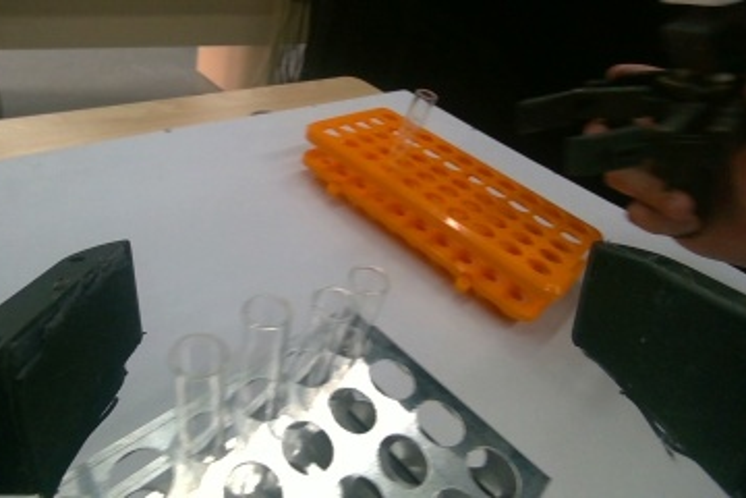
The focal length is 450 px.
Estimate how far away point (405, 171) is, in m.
0.374
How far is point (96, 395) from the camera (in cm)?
7.6
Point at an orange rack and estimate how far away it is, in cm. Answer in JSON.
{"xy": [504, 241], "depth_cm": 32.5}
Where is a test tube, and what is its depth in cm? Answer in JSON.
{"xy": [371, 301], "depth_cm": 16.3}
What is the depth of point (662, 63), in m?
0.892
